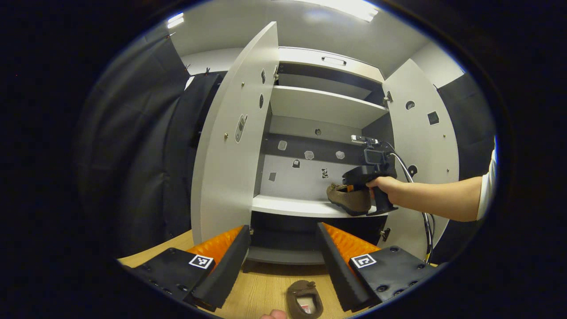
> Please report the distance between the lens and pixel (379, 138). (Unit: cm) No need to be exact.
~55 cm
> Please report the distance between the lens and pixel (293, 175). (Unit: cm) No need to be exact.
~70 cm
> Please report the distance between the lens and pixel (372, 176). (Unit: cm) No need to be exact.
~28 cm
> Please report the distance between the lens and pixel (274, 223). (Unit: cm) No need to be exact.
~61 cm
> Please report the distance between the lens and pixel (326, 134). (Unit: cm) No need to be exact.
~71 cm
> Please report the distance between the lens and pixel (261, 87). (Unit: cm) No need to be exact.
~32 cm
